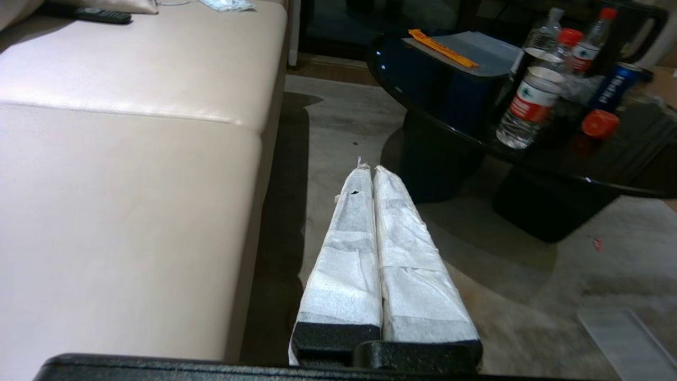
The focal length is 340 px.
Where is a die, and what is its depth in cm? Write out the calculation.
Position in the image: (600, 123)
Opposite edges: (588, 114), (610, 134)
Span in the image = sqrt((610 - 588)**2 + (134 - 114)**2) = 30 px
Real span ~ 6.4 cm
Distance = focal length * real span / span in the image = 340 * 6.4 / 30 = 72.5 cm
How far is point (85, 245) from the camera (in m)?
0.353
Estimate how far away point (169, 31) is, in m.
0.836
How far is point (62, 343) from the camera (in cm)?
28.2
